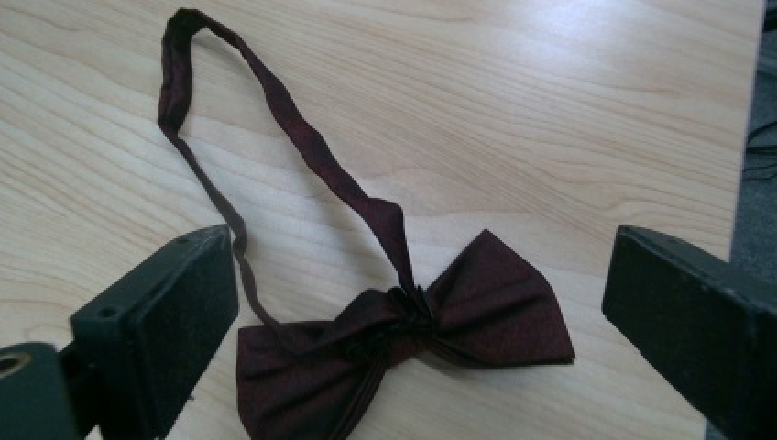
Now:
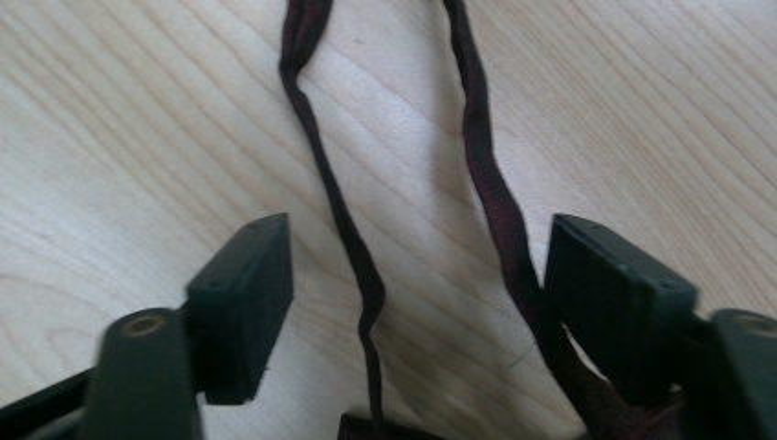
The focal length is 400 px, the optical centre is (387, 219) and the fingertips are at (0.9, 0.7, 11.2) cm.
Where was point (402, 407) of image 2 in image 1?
[285, 311]
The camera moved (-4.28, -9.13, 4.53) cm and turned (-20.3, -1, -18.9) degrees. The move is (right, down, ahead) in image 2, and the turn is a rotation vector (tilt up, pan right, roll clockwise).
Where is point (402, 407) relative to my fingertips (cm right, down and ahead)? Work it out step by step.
Match in image 1: (285, 311)
Lens distortion: small
With the camera's turn undone = (285, 311) rotated by (20.3, 1, 18.9) degrees = (292, 133)
Parallax in y = 133 − 407 = -274 px
Pixels from centre = 133 − 219 = -86 px
Depth = (focal length × move down − pixels from centre × move ahead) ÷ parallax = (400 × (-9.13) − (-86) × 4.53) ÷ (-274) = (-3652 − (-389.58)) ÷ (-274) = -3262.42 ÷ (-274) = 11.9 cm
Right of the camera = (x − centre x) × depth ÷ focal length = (402 − 387) × 11.9 ÷ 400 = 0.4 cm
Down from the camera = (y − centre y) × depth ÷ focal length = (407 − 219) × 11.9 ÷ 400 = 5.6 cm
Offset = (right, down, depth) − fingertips = (0.4, 5.6, 11.9) − (0.9, 0.7, 11.2) = (-0.5, 4.9, 0.7) cm
Between the fingers? no
